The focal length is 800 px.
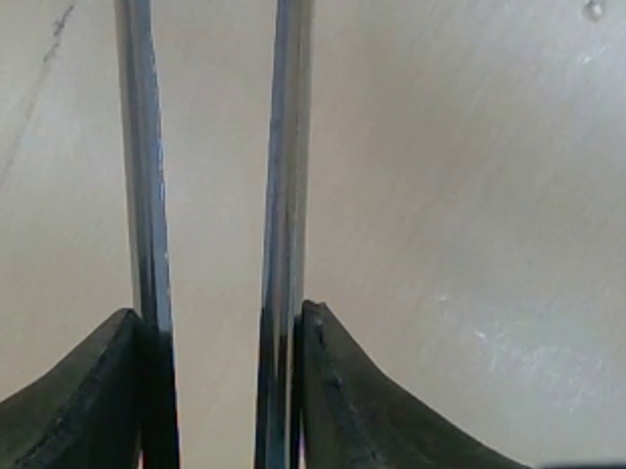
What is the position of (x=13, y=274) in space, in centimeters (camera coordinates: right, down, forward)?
(-10.2, 1.4, 26.3)

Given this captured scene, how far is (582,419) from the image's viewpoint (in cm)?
25.6

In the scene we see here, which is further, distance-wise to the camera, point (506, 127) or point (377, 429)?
point (506, 127)

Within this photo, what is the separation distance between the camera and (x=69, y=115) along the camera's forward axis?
24.6 cm

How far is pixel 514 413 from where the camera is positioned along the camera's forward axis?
0.258 metres

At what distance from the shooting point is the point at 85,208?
0.254 m

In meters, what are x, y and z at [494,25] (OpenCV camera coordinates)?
(0.051, -0.059, 0.228)

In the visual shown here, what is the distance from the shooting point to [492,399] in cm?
25.7

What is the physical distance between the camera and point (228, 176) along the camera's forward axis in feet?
0.809

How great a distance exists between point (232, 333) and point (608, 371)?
0.117 metres

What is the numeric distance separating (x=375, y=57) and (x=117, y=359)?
0.147 metres

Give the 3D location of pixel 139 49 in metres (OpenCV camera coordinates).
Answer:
(-0.053, -0.057, 0.239)

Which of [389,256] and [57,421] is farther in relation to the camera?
[389,256]

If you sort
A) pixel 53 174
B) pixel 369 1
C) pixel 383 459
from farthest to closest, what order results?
1. pixel 53 174
2. pixel 369 1
3. pixel 383 459

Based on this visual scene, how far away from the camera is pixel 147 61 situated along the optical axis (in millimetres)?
240

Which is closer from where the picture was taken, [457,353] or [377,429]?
[377,429]

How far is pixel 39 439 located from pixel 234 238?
170 millimetres

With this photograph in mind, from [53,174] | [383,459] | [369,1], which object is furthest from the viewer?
[53,174]

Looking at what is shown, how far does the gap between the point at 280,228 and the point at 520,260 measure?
0.240 ft

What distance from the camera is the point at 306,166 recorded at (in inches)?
9.59

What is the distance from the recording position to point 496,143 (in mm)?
236

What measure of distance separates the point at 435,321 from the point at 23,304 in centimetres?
13.7

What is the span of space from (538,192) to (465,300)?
0.039 meters
